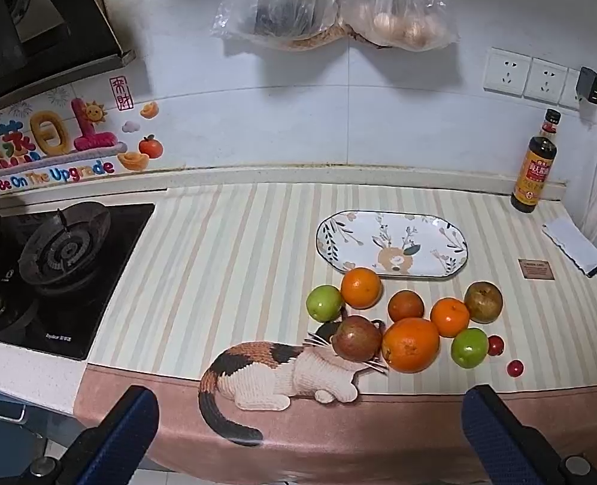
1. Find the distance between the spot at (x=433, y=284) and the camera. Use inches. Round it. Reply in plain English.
Approximately 24 inches.
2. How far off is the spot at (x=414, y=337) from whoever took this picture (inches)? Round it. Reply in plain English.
Looks like 18 inches.
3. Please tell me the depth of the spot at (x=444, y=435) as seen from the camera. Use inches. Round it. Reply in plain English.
Its depth is about 16 inches.
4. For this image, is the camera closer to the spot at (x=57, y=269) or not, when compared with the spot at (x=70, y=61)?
No.
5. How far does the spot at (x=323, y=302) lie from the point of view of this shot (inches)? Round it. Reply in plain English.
About 21 inches.
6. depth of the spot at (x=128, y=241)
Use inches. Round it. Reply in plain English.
It's roughly 29 inches from the lens.
